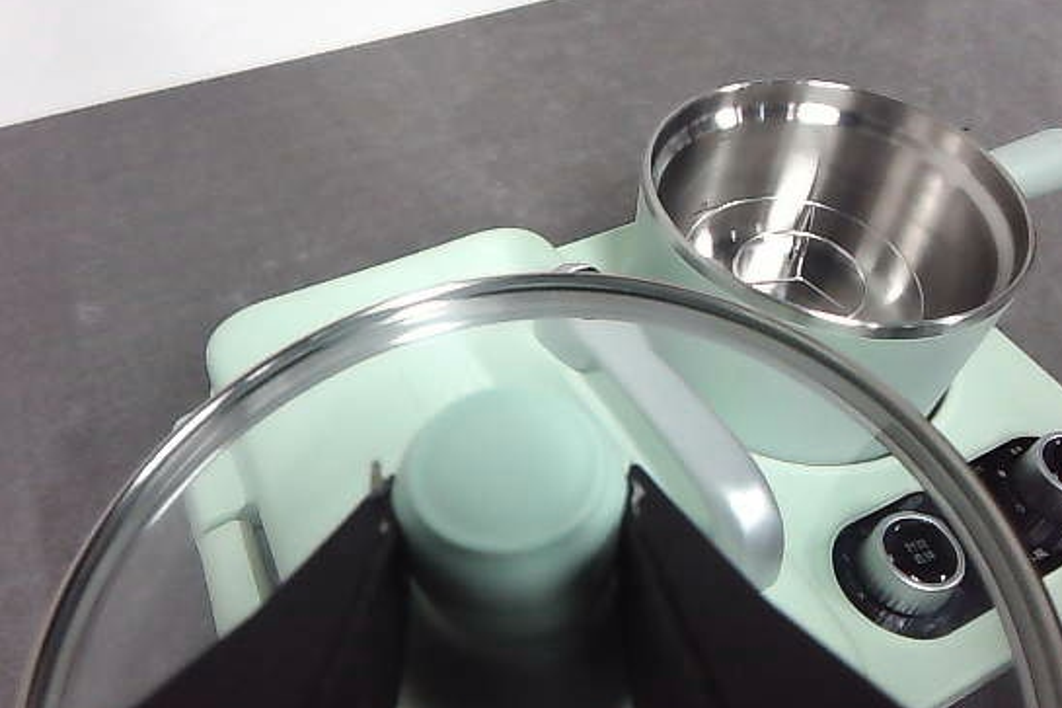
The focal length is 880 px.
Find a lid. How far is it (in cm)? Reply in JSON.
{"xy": [529, 430], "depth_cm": 11.5}
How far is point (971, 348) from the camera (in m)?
0.344
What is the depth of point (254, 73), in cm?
66.2
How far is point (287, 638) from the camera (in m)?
0.081
